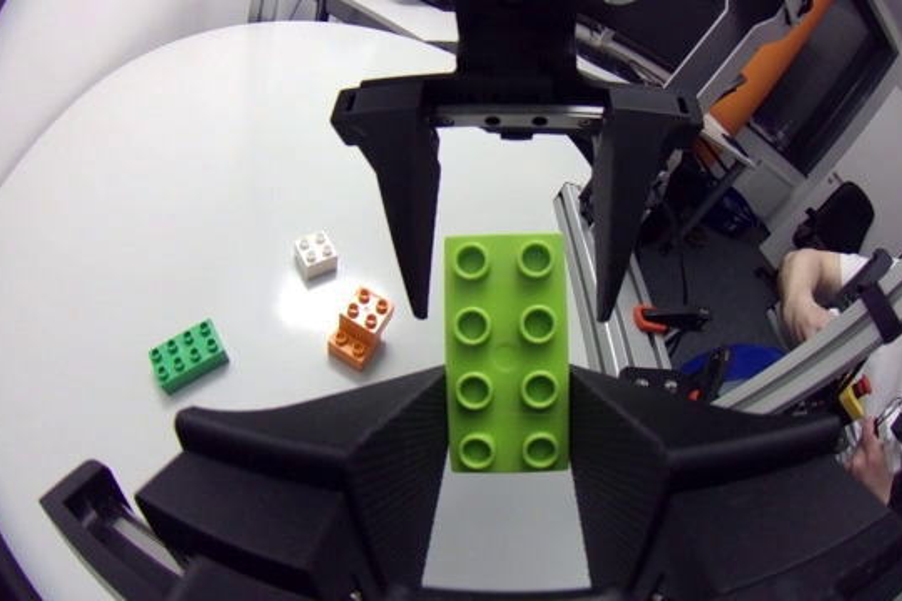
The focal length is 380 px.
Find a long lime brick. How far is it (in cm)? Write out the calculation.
Position in the image: (506, 354)
Edge pixels: (444, 355), (566, 351)
Size in the image = √((566 - 444)² + (355 - 351)²) = 122 px
Actual size ≈ 3.1 cm
Depth = focal length × actual size / size in the image = 380 × 3.1 / 122 = 9.7 cm
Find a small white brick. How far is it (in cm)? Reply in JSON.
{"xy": [316, 252], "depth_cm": 30.0}
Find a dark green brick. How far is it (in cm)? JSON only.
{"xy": [187, 354], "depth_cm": 19.7}
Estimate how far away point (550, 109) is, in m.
0.143
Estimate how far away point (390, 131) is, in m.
0.125
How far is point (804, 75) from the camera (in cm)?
212.7
